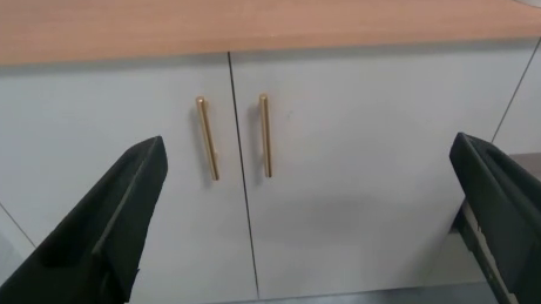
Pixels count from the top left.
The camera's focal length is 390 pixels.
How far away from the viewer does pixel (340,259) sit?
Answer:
roughly 32.1 inches
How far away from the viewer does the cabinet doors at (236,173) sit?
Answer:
roughly 23.8 inches
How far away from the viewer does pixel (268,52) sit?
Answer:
roughly 18.2 inches
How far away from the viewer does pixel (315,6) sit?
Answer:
roughly 19.1 inches
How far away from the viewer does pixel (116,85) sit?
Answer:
roughly 18.8 inches
